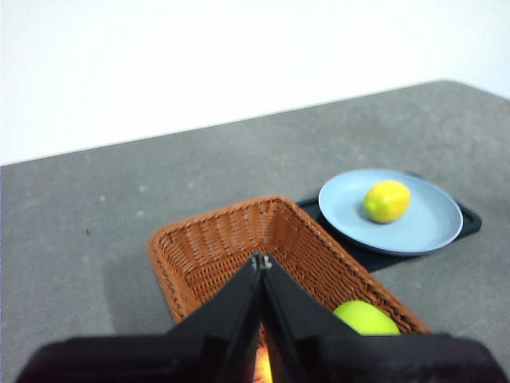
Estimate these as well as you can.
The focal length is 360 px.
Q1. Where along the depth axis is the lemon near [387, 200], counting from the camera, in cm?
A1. About 50.6 cm.

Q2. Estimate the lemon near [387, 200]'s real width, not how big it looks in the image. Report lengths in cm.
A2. About 6.4 cm.

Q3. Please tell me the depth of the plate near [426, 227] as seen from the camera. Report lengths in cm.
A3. About 52.3 cm.

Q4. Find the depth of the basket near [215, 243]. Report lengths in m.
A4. About 0.467 m.

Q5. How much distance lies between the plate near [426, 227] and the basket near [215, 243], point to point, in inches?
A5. About 11.9 in.

